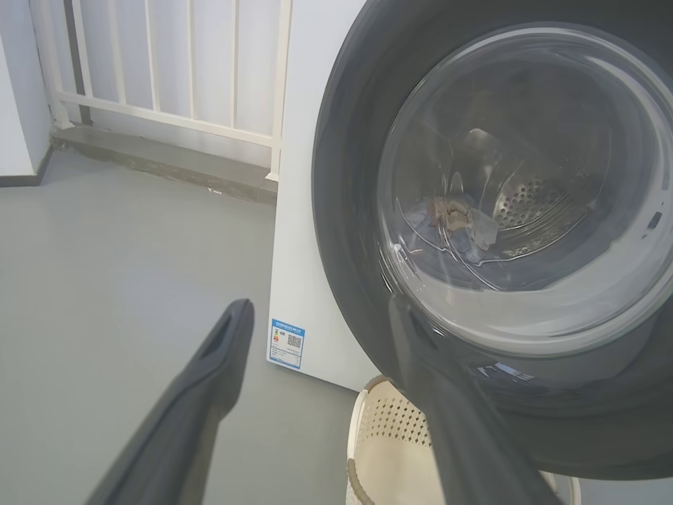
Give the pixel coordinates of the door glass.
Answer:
(454, 221)

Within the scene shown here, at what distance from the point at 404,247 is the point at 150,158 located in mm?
1192

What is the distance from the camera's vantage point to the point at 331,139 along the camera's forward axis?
0.411 metres

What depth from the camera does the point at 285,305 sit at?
600 millimetres

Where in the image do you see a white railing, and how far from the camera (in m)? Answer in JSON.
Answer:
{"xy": [193, 83], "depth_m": 1.148}

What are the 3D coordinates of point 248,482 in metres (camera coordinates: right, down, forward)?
(-0.128, 0.337, 0.500)

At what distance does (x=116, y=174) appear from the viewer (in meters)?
1.364

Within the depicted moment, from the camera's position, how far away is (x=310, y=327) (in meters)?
0.605

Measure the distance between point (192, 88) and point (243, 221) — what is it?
0.498 meters

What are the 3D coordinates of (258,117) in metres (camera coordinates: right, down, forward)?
(-0.274, -0.476, 1.191)

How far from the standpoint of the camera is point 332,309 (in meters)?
0.574

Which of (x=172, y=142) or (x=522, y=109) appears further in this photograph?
(x=172, y=142)

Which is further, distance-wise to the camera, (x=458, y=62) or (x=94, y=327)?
(x=94, y=327)

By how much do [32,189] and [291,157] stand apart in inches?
49.24

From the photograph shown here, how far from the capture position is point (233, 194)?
51.14 inches

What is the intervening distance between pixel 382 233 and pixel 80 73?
1396 millimetres

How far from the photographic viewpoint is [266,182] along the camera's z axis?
129.6 centimetres

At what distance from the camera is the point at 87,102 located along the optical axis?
4.141 ft

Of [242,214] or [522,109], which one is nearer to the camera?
[522,109]
